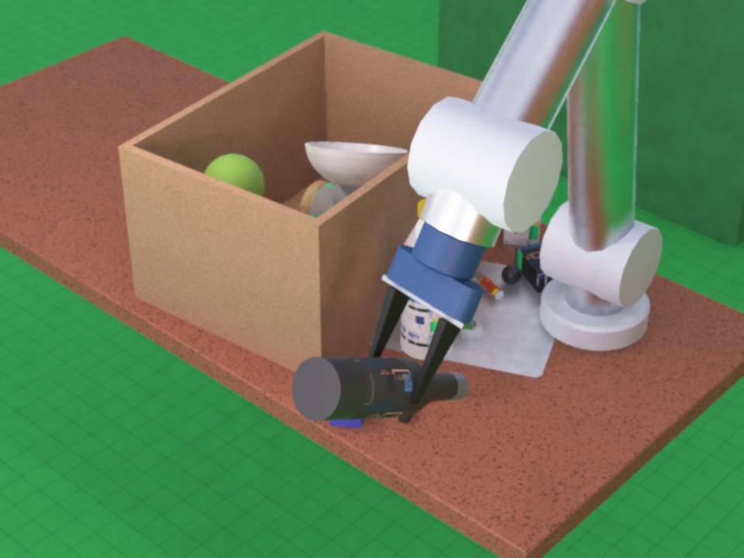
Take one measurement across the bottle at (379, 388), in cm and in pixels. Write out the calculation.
Actual size: about 5.8 cm
Edges: (379, 357), (379, 418)
Size in pixels = 418 - 357 = 61 px
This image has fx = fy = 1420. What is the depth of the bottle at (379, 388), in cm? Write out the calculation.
Distance = focal length * actual size / size in pixels = 1420 * 5.8 / 61 = 135.0 cm
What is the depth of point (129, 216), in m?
1.745
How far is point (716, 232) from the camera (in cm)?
308.1
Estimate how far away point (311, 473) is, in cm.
248.2
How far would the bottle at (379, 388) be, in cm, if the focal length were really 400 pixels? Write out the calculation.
Distance = focal length * actual size / size in pixels = 400 * 5.8 / 61 = 38.0 cm
